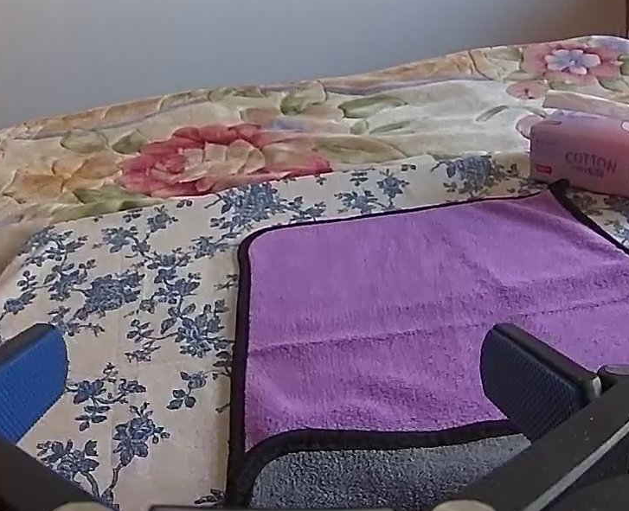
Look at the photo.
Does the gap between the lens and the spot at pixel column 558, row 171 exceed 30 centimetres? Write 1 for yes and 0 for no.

1

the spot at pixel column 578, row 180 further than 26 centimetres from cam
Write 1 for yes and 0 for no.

1

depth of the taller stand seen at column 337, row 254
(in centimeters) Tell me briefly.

No taller stand in view, so I can't say.

